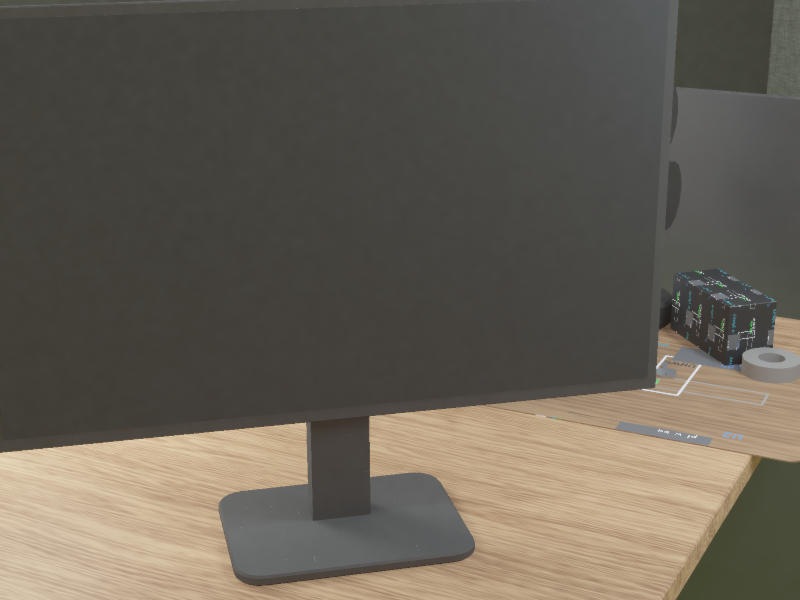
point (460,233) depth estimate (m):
1.2
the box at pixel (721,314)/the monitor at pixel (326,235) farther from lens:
box
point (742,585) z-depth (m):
2.1
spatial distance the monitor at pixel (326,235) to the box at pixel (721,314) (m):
0.7
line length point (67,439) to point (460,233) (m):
0.4
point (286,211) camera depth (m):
1.2
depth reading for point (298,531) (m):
1.3
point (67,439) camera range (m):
1.2
